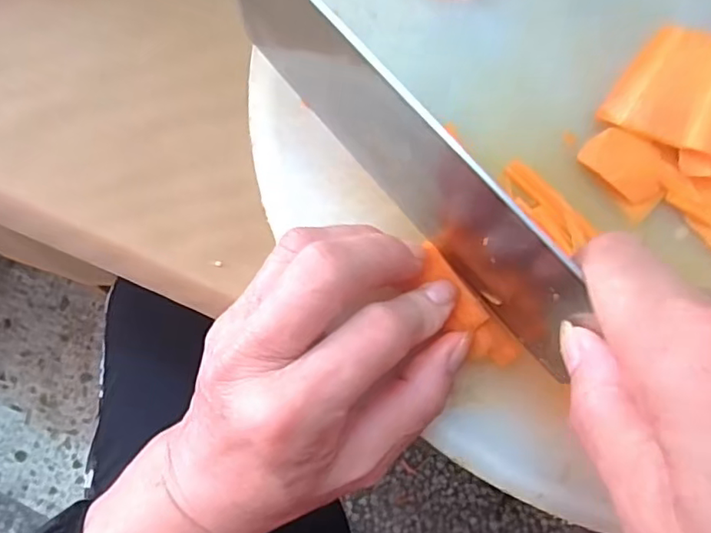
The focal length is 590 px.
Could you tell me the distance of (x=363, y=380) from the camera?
0.564ft

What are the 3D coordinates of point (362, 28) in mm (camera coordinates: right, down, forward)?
(3, -98, 251)

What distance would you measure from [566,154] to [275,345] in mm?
142

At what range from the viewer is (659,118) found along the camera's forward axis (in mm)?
232

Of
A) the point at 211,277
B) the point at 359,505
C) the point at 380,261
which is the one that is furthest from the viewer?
the point at 359,505

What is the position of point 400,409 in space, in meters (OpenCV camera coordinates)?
(0.015, 0.048, 0.193)

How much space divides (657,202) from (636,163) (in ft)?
0.055

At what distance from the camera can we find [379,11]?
0.838 ft

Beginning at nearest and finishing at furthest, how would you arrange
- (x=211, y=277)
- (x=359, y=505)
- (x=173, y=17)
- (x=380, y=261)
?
(x=380, y=261) < (x=211, y=277) < (x=173, y=17) < (x=359, y=505)

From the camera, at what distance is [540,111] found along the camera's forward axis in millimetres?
245

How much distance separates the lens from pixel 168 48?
9.96 inches

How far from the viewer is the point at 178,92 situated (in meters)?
0.246

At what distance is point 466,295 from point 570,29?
12.5cm

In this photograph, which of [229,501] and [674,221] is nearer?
[229,501]

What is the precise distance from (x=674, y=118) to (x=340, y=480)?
181mm

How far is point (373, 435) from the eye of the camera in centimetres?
19.2

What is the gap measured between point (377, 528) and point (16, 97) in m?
0.802

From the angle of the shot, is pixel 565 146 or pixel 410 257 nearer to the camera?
pixel 410 257

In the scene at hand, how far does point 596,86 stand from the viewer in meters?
0.245

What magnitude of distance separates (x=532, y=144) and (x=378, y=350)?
0.388 ft

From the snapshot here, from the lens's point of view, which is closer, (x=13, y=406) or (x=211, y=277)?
(x=211, y=277)

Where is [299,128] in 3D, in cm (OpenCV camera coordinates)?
(-2.3, -5.5, 24.0)

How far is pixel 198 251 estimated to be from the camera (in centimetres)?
23.1
